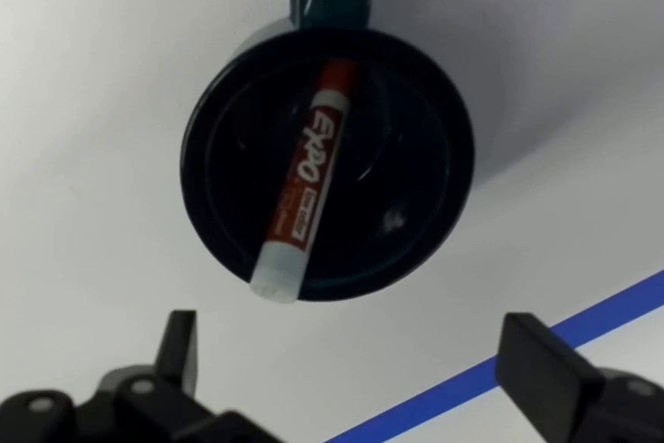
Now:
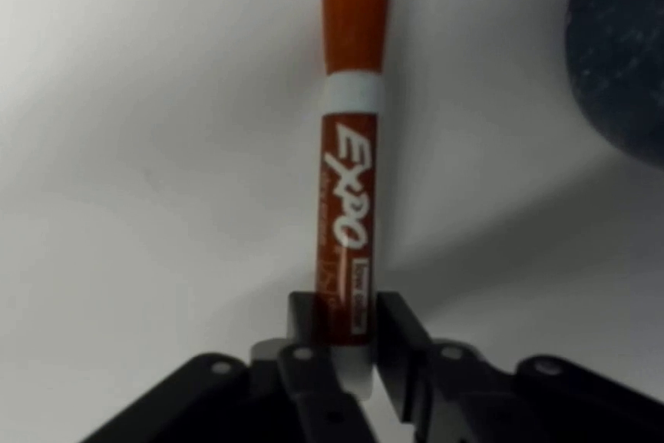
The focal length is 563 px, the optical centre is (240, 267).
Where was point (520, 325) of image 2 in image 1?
hidden
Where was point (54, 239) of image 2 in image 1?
[22, 224]
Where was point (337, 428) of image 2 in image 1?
on the gripper
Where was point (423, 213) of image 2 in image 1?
hidden
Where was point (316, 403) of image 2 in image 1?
on the gripper
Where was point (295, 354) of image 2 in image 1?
on the gripper
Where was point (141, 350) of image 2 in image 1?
[84, 288]
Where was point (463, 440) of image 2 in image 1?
on the gripper
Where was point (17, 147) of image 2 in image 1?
out of view
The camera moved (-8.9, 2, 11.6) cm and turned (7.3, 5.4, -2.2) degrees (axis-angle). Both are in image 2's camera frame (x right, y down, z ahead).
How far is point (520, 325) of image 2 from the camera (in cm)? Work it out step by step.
Same point in image 1: hidden, so can't triangulate
Estimated depth ≈ 20.6 cm
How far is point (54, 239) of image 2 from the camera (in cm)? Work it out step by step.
Same point in image 1: (22, 224)
Lens distortion: small
With the camera's turn undone = (22, 224) rotated by (-7.3, -5.4, 2.2) degrees = (-40, 286)
Parallax in x = -40 - 54 = -94 px
Pixels from centre = -40 - 240 = -280 px
Depth = (focal length * move right - pixels from centre * move ahead) / parallax = (563 * (-8.9) - (-280) * 11.6) / (-94) = (-5010.7 - (-3248)) / (-94) = -1762.7 / (-94) = 18.8 cm
